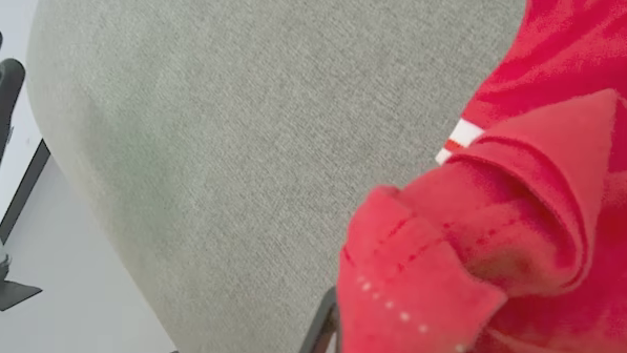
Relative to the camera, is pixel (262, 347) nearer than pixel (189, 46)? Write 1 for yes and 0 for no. 1
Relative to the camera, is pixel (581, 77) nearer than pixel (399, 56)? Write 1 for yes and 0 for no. 1
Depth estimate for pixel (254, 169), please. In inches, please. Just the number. 10.4
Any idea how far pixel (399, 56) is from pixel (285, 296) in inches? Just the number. 4.8
